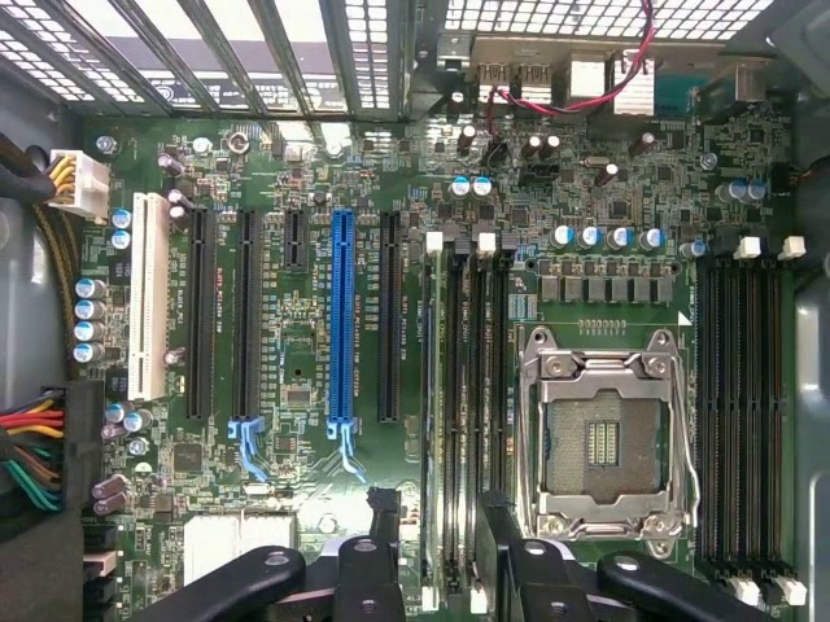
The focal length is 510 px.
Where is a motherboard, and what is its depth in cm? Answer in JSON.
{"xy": [438, 310], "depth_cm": 22.5}
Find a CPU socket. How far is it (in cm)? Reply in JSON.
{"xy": [603, 443], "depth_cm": 22.6}
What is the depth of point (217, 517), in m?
0.218
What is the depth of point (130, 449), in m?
0.219
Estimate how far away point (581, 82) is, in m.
0.204
